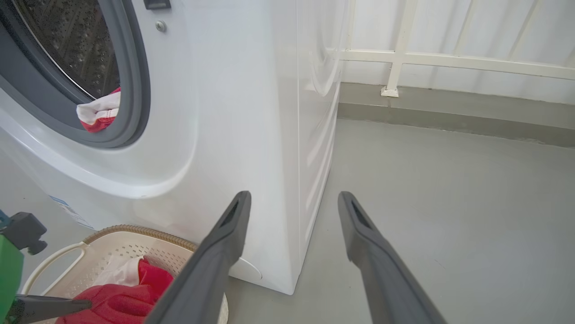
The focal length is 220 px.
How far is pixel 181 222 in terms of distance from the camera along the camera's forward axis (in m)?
0.355

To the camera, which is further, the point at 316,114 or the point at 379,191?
the point at 379,191

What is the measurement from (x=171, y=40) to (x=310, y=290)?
0.471 metres

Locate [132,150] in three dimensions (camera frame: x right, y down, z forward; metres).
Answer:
(-0.214, -0.041, 0.303)

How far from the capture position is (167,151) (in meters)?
0.278

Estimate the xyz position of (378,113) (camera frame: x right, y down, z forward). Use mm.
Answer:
(406, -295, 964)

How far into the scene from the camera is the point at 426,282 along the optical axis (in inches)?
18.15

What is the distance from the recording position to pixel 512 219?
0.565 meters

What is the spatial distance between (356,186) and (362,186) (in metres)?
0.023

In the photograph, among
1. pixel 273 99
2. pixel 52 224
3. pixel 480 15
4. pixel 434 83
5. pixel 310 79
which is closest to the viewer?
pixel 273 99

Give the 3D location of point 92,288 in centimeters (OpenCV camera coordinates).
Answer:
(-30.5, 17.0, 33.4)

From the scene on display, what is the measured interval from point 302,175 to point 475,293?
1.508 ft

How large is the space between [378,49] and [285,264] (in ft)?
3.561

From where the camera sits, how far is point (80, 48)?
482mm

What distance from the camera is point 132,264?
1.377 ft

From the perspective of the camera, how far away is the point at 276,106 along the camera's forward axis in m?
0.172

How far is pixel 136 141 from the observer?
0.946 ft

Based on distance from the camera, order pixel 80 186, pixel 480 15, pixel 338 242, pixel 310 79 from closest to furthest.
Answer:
pixel 310 79, pixel 80 186, pixel 338 242, pixel 480 15

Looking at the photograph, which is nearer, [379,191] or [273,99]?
[273,99]

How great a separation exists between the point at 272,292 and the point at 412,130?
0.859m

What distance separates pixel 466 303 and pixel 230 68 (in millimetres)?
582

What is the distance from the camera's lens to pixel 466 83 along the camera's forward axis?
3.329ft

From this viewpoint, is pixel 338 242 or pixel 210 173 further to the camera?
pixel 338 242
